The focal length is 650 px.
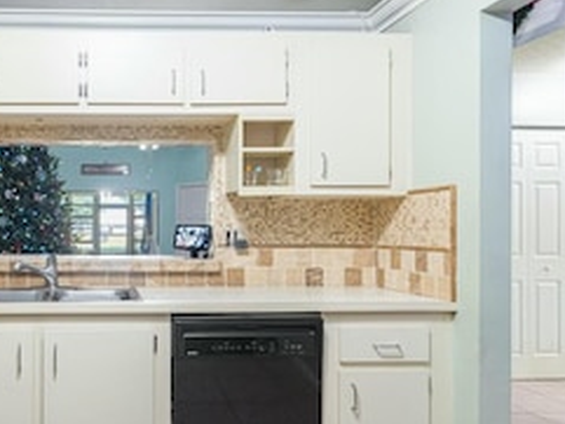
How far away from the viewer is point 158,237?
326 centimetres

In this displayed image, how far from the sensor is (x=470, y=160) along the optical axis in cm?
283

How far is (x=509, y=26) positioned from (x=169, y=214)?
163 cm

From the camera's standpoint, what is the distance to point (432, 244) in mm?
3057

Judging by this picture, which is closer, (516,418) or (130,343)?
(130,343)

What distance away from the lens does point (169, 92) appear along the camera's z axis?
290cm

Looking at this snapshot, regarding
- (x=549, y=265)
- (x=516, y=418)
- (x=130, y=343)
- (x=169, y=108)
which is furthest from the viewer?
(x=549, y=265)

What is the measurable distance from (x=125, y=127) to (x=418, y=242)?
4.88 ft

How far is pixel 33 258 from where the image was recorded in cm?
303

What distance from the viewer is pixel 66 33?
277 centimetres

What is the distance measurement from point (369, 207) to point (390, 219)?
170 millimetres

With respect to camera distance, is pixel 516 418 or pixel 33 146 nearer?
pixel 33 146

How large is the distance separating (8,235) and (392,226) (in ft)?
6.25

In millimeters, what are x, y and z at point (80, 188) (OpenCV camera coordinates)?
(-1020, -122, 3144)

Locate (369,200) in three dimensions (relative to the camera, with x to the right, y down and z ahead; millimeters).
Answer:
(399, -49, 3529)

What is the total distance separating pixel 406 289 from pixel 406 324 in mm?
411

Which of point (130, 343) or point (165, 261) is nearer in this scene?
point (130, 343)

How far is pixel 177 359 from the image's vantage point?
98.0 inches

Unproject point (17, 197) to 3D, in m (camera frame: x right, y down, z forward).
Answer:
(-1.33, -0.08, 3.05)

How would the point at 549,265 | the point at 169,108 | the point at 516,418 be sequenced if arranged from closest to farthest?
the point at 169,108, the point at 516,418, the point at 549,265

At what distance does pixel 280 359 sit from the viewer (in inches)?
103

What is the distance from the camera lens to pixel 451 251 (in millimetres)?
2925

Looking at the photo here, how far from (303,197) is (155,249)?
0.77 metres
